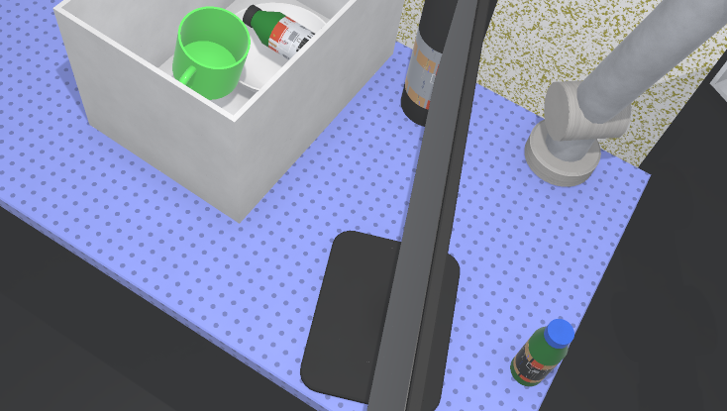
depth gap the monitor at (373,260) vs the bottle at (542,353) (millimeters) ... 131
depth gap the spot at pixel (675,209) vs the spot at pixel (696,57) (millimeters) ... 889
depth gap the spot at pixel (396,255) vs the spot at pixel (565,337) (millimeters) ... 161
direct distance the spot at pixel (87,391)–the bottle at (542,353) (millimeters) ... 1171
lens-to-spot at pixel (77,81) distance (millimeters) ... 978
